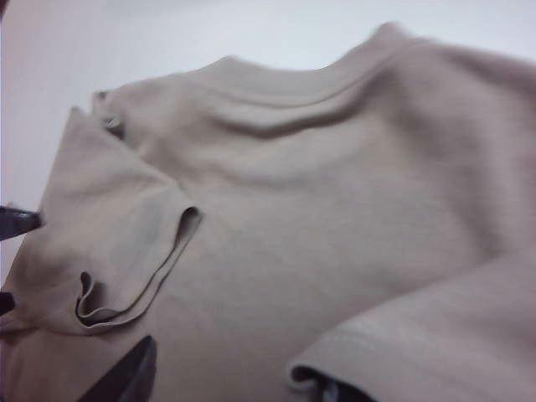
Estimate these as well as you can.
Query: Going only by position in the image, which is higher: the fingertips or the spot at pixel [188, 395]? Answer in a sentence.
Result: The fingertips are higher in the image.
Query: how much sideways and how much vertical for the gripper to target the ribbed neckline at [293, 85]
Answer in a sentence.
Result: The horizontal and vertical correction to target the ribbed neckline at [293, 85] is 1.9cm to the right and 1.4cm up.
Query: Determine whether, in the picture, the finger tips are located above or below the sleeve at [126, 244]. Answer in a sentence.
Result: In the picture, the finger tips are below the sleeve at [126, 244].
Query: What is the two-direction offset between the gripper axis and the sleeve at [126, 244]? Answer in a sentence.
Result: In the gripper's own frame, pointing the fingers straight at the sleeve at [126, 244] calls for a shift of 11.0cm to the left and 10.5cm down.
